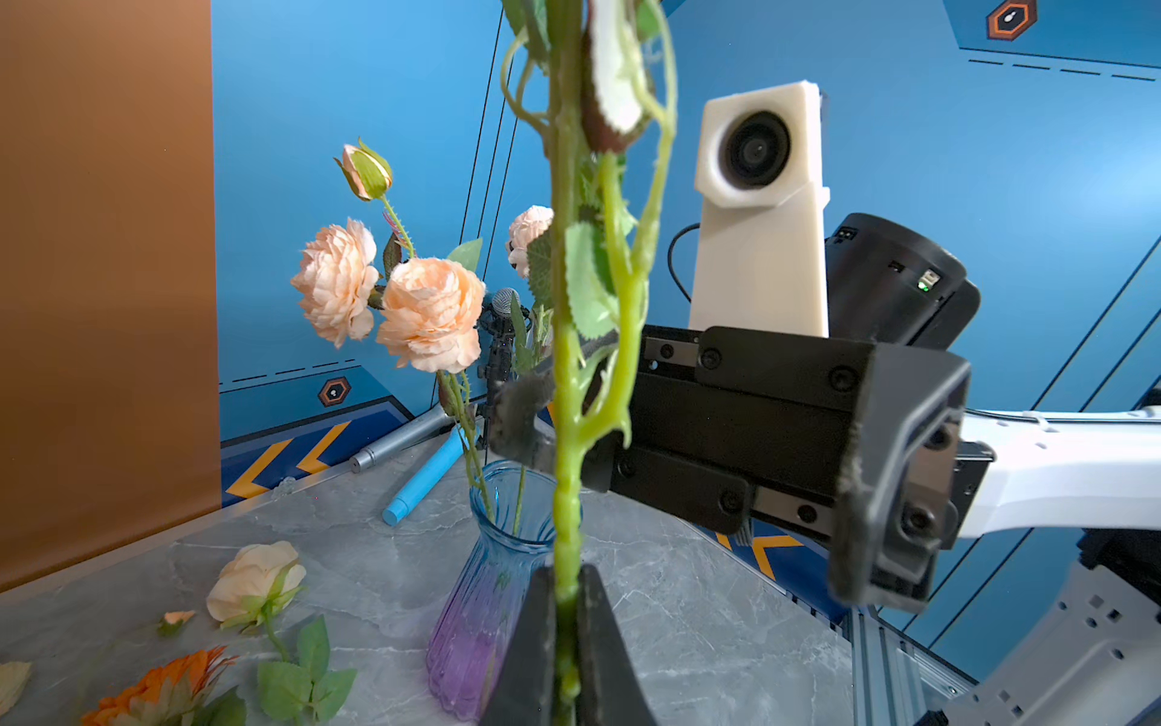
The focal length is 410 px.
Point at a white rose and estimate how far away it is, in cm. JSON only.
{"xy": [248, 578], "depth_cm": 39.7}
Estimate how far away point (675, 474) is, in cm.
15.6
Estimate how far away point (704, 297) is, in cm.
15.9
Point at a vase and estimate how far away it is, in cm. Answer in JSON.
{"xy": [481, 611], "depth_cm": 36.5}
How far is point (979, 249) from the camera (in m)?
0.540
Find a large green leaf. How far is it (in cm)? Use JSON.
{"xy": [284, 682], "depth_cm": 35.2}
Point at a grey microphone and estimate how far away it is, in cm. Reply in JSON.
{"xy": [429, 421], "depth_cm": 72.8}
